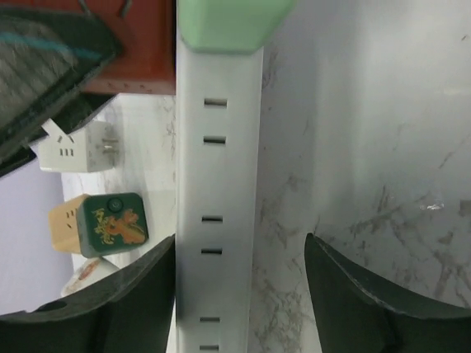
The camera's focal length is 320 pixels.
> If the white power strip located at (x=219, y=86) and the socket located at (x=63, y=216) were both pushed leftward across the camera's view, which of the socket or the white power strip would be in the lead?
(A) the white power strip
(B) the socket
B
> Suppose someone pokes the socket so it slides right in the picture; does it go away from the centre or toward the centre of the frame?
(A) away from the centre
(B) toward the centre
B
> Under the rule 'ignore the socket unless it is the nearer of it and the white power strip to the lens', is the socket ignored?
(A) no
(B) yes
B
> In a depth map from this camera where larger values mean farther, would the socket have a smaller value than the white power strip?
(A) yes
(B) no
B
